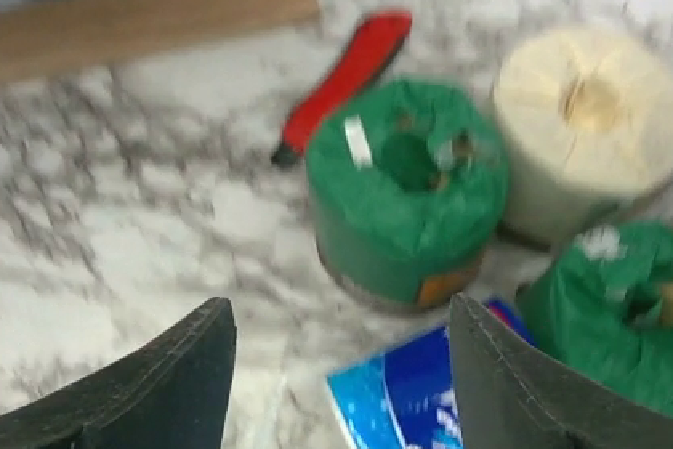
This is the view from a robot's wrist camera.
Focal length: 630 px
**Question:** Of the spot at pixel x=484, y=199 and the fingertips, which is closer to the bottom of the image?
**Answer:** the fingertips

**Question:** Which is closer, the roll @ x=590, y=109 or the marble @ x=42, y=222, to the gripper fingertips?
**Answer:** roll

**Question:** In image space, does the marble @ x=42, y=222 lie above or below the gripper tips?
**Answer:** above

